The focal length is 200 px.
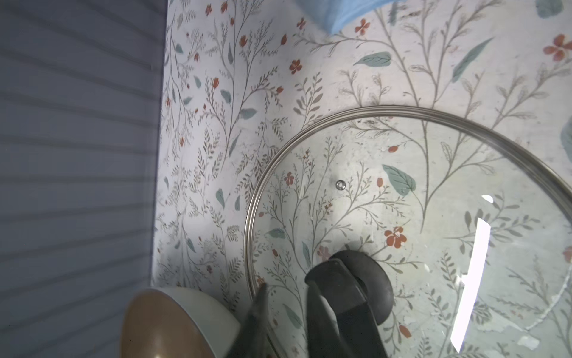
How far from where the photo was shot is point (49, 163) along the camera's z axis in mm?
328

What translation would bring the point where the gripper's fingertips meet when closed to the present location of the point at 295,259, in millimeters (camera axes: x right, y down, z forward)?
(12, 42, 149)

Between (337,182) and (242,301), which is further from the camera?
(242,301)

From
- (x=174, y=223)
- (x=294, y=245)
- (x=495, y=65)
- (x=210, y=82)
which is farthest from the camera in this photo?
(x=174, y=223)

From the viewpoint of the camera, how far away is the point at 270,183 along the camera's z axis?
10.43 inches

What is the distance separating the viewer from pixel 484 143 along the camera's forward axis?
153 mm

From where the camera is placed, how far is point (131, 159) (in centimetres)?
42.2

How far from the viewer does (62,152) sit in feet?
1.11

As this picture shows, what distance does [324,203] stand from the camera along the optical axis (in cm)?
22.4

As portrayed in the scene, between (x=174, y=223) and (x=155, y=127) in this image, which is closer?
(x=174, y=223)

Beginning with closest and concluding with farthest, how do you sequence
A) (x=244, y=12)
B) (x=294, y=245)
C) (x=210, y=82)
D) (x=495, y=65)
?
1. (x=495, y=65)
2. (x=294, y=245)
3. (x=244, y=12)
4. (x=210, y=82)

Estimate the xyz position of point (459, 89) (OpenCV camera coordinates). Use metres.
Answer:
(0.140, -0.067, 0.161)

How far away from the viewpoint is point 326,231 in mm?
223

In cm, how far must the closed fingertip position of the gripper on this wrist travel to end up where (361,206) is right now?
13.3

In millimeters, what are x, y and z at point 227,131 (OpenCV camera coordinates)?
(-91, -68, 309)

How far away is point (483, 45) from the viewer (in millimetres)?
153

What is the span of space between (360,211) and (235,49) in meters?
0.28

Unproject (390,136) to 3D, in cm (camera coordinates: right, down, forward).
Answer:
(9.8, -3.7, 18.8)

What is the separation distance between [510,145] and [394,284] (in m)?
0.14

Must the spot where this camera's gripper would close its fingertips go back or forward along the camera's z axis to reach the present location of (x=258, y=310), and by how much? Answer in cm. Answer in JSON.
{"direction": "back", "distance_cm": 1.9}

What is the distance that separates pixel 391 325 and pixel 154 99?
21.67 inches

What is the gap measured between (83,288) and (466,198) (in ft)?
2.01

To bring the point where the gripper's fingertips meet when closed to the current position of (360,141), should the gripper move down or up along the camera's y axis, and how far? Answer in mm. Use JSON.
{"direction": "up", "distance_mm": 85}

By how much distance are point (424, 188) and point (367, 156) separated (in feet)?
0.18

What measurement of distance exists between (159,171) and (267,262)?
1.020 feet

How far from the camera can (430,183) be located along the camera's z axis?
0.563 feet

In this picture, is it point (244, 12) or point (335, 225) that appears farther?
point (244, 12)
